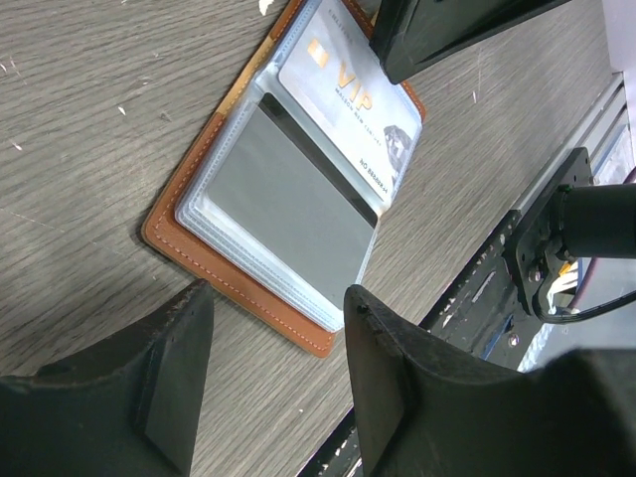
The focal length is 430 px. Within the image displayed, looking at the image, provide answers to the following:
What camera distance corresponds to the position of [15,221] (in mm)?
118

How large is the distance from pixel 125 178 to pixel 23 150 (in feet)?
0.101

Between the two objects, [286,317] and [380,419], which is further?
[286,317]

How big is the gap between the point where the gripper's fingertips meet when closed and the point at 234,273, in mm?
21

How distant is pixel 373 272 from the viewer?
23.3cm

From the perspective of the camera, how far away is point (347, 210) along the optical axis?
0.198 m

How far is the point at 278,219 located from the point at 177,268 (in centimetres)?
4.3

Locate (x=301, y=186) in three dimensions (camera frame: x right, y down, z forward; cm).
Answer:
(-0.7, -2.2, 17.9)

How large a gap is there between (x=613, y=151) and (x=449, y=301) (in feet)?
1.297

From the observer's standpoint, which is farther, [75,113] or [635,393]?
[75,113]

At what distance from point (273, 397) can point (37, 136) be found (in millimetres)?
135

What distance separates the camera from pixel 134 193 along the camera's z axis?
5.60 inches

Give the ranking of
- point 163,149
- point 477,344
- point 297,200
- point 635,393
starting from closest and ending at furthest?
point 635,393
point 163,149
point 297,200
point 477,344

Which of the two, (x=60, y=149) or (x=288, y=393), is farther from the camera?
(x=288, y=393)

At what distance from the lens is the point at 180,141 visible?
0.505ft

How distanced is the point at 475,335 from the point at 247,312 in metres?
0.198

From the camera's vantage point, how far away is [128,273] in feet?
0.462

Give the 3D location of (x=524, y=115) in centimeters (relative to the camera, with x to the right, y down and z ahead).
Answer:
(17.0, -10.2, 37.0)

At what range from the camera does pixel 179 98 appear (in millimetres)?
154

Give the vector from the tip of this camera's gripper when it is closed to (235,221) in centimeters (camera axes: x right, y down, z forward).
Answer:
(-1.5, -2.5, 0.3)

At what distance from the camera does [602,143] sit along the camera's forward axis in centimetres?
52.2

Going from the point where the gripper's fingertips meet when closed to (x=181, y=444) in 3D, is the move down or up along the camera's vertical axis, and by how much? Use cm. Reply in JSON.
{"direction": "down", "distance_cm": 3.0}

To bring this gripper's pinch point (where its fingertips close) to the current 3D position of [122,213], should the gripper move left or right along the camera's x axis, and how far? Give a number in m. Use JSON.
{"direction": "left", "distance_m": 0.051}

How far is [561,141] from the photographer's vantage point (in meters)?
0.432

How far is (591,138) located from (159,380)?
54.6 cm

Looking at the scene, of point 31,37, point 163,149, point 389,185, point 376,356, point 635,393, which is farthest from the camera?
point 389,185

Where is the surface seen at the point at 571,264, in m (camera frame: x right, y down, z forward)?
(0.234, 0.025, 0.415)
